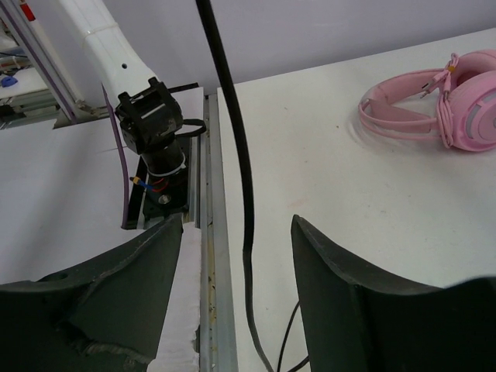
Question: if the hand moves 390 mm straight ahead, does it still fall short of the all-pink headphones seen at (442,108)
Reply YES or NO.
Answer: NO

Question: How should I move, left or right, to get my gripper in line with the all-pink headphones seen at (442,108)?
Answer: right

